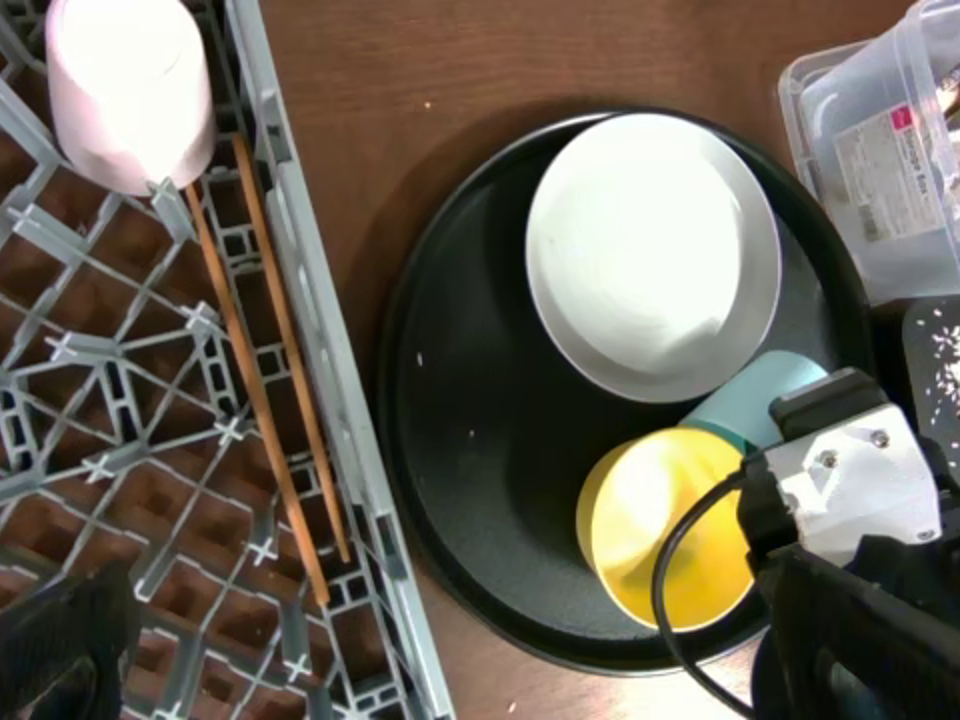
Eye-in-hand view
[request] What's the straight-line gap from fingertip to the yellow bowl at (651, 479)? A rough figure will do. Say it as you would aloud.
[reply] Thirty-two centimetres
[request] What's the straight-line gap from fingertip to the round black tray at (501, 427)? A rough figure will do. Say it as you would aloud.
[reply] Thirty-one centimetres
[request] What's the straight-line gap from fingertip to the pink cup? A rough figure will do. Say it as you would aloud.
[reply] Twenty-five centimetres
